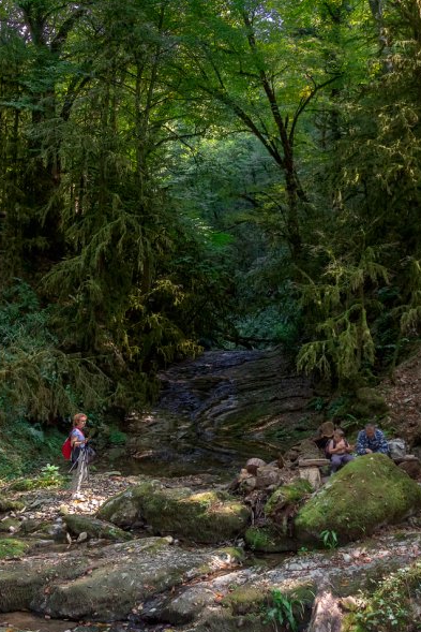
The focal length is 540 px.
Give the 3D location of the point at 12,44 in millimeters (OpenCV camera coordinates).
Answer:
(-5541, -7580, 14634)

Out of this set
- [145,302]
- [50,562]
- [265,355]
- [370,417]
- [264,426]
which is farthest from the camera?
[265,355]

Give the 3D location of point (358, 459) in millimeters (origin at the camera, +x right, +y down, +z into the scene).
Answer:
(2067, 2001, 7591)

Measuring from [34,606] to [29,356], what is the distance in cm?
563

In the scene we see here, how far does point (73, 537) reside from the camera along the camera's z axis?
26.0 feet

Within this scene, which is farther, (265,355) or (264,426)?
(265,355)

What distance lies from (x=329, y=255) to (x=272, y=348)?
9.71 metres

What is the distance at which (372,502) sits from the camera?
23.0 feet

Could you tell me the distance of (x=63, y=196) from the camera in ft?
50.5

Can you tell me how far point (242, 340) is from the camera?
2221 centimetres

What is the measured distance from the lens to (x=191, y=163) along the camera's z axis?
19.3m

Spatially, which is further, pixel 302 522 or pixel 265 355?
pixel 265 355

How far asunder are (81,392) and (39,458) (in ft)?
6.26

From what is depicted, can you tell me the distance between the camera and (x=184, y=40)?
1377cm

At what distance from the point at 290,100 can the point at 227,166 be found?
7.10 meters

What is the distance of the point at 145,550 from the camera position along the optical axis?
719cm

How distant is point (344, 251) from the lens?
12830mm

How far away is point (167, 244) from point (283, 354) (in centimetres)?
583

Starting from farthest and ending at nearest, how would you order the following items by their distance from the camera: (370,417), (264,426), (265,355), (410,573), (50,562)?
1. (265,355)
2. (264,426)
3. (370,417)
4. (50,562)
5. (410,573)

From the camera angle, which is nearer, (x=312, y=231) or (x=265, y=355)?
(x=312, y=231)

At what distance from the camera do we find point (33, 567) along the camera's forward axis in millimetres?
6646

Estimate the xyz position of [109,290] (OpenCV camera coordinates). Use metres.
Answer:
(-2.71, -0.70, 14.39)

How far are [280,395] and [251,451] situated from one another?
3416 mm
